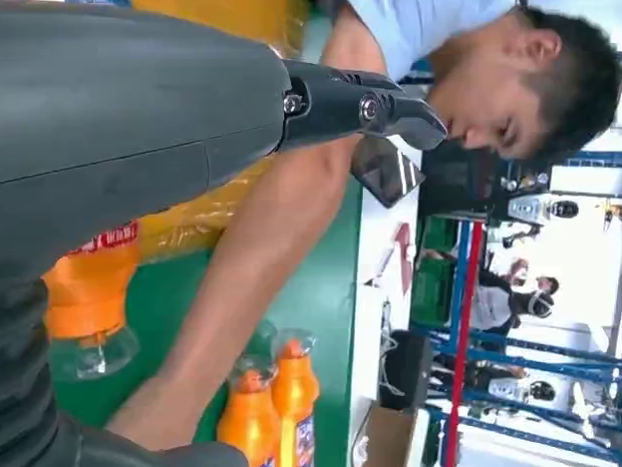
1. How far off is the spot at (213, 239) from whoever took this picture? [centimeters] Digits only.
47.5
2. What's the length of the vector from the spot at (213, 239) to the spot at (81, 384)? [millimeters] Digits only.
186
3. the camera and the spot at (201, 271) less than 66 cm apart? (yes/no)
yes
